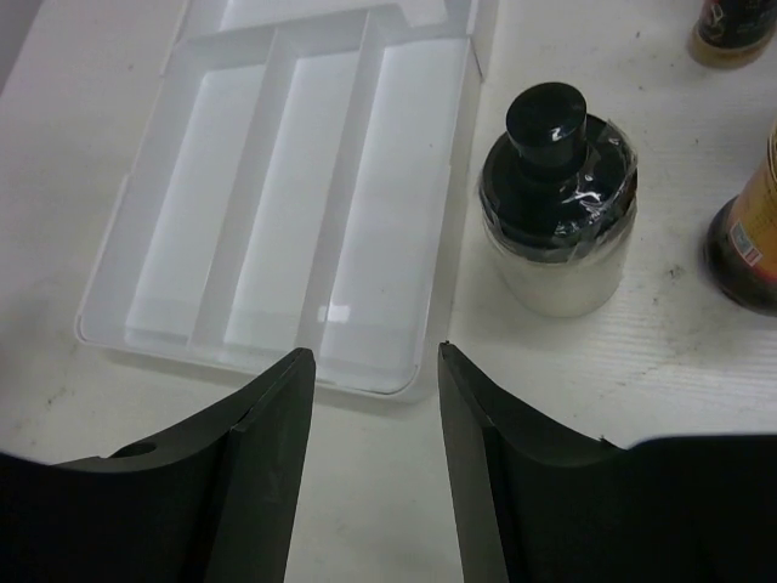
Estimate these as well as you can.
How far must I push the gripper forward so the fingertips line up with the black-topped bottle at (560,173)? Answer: 5.4 cm
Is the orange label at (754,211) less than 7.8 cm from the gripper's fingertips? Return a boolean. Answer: false
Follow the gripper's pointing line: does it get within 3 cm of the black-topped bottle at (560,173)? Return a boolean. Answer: false
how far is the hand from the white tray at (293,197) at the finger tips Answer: 23.9 cm
